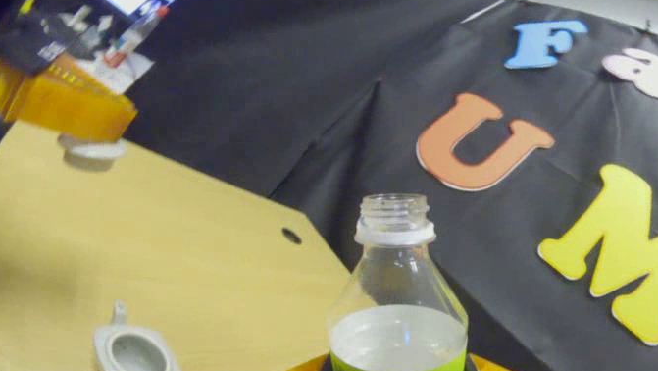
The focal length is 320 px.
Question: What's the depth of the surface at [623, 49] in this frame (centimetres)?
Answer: 65.1 centimetres.

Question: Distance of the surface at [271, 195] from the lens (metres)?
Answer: 1.123 metres.

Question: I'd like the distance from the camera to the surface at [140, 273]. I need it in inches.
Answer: 14.6 inches.

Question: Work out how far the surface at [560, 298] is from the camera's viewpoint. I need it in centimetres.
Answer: 43.1 centimetres.

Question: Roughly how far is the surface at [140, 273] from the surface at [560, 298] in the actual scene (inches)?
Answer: 27.9 inches.

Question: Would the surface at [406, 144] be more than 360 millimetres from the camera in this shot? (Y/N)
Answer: Y.

